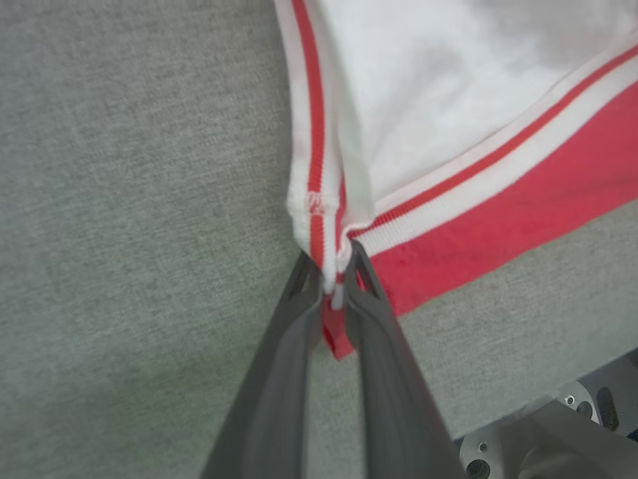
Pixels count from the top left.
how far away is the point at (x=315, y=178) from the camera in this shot 9.0 cm
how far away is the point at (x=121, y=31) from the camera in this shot 8.7 cm
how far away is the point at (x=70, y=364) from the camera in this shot 9.7 cm
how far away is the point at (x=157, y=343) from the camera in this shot 10.0 cm
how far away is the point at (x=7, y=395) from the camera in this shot 9.5 cm
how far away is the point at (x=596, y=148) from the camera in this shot 11.1 cm
